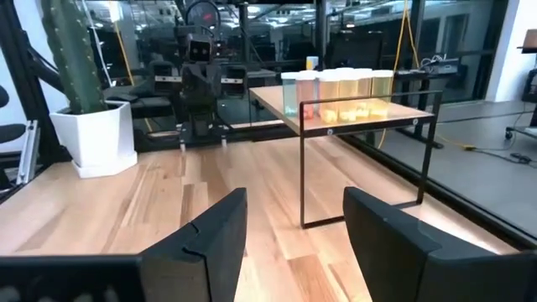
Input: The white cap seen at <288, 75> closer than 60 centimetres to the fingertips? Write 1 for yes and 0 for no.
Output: 1
